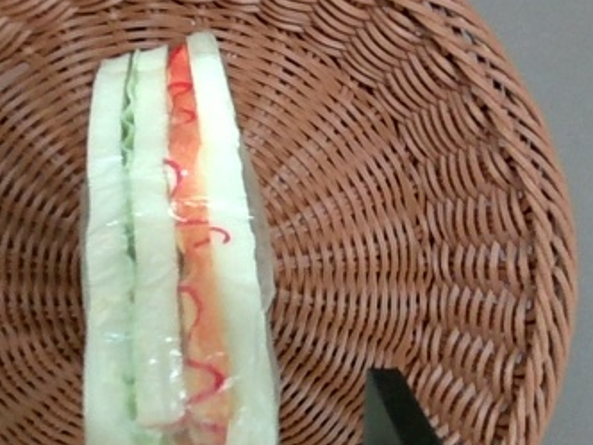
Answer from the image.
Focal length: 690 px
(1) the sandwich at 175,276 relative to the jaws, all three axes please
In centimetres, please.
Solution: The move is 0.1 centimetres right, 1.6 centimetres up and 2.6 centimetres forward.
